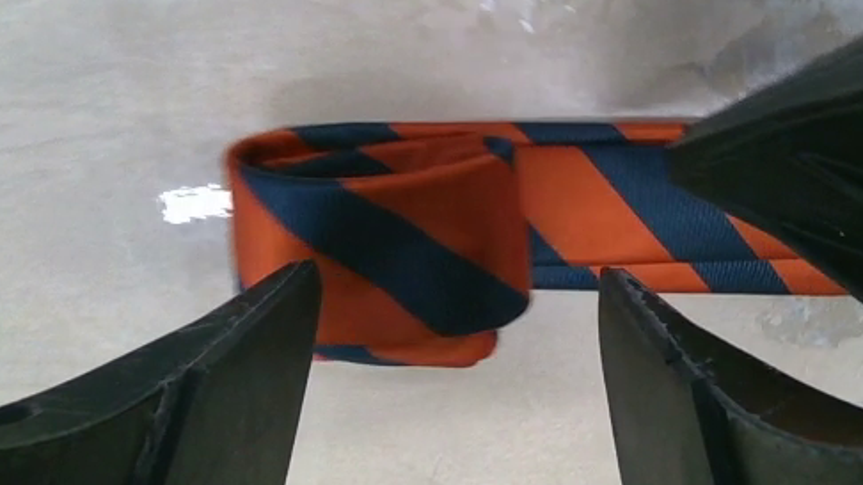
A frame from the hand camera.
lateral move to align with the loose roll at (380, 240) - 1.7 centimeters to the left
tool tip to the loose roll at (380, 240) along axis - 0.9 centimeters
